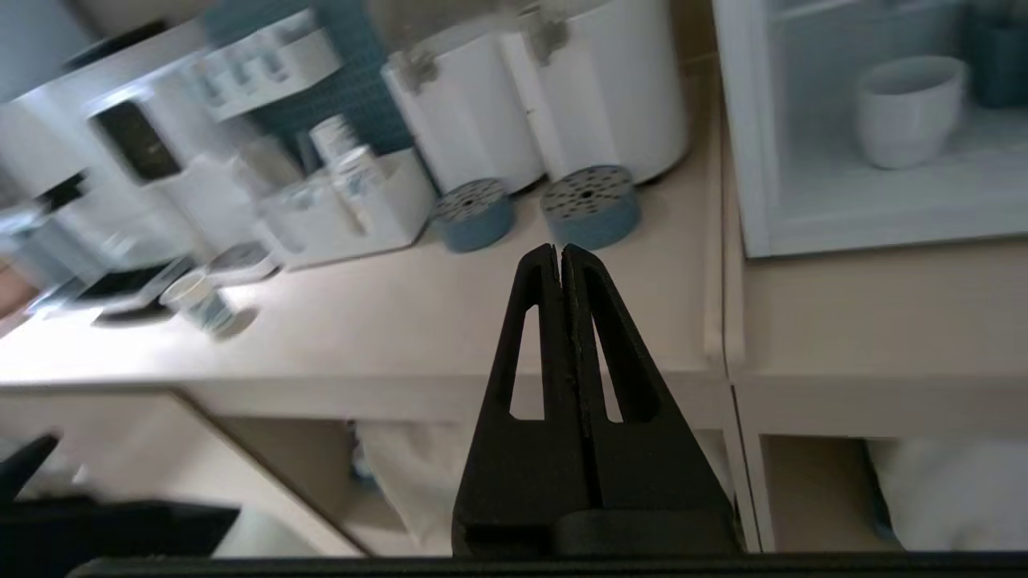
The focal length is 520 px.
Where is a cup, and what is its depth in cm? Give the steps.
Position in the image: (908, 107)
Edge pixels: (911, 57), (911, 166)
Apparent span = 166 - 57 = 109 px
True span ≈ 9.4 cm
Distance from the camera = focal length · true span / apparent span = 520 · 9.4 / 109 = 44.8 cm
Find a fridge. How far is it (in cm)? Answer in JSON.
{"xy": [798, 198], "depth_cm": 48.6}
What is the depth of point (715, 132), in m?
0.68
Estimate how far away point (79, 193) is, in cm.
95.7
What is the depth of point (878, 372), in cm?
39.4
